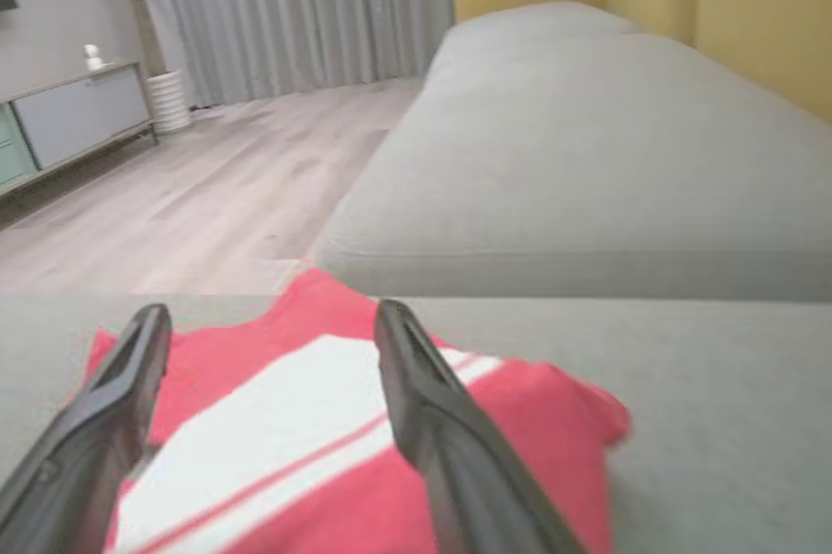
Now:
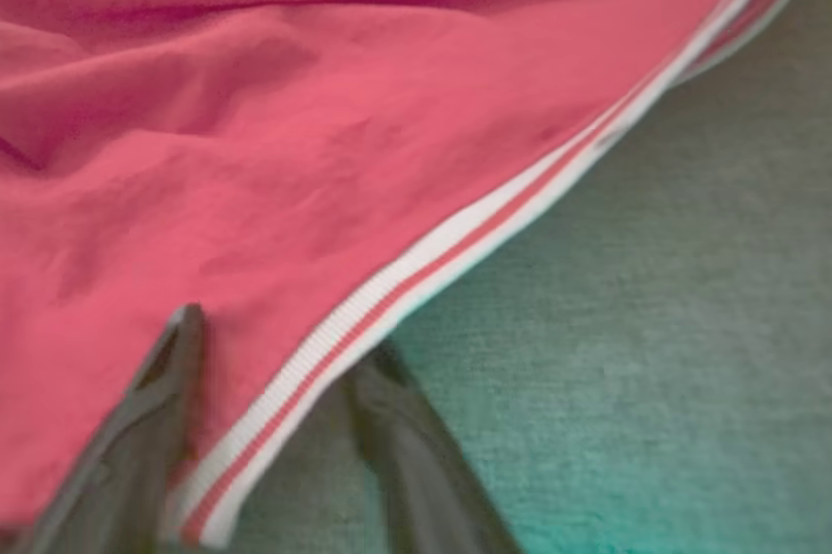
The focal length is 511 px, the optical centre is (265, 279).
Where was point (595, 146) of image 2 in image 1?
out of view
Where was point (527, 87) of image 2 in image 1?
out of view
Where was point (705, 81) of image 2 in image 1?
out of view
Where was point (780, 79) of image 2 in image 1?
out of view
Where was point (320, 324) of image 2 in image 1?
out of view
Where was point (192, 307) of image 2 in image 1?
out of view
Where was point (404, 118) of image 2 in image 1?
out of view
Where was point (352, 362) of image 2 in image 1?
out of view
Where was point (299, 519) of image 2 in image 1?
out of view
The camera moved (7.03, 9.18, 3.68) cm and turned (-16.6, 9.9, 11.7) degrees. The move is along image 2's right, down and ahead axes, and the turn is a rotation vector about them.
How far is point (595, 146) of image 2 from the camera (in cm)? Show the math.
Match in image 1: out of view, so can't triangulate
Depth by eye ≈ 10.0 cm
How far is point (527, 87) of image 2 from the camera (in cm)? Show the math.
Match in image 1: out of view, so can't triangulate
Depth by eye ≈ 12.4 cm
